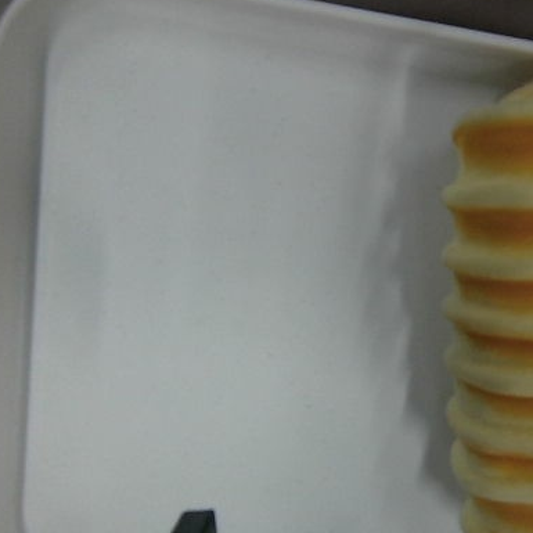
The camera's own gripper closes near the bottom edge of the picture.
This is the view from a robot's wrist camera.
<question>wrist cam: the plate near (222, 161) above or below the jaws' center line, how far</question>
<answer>3.6 inches up</answer>
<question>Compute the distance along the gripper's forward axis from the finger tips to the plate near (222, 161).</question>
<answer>1.8 inches</answer>
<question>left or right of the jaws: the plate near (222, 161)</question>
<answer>Left</answer>
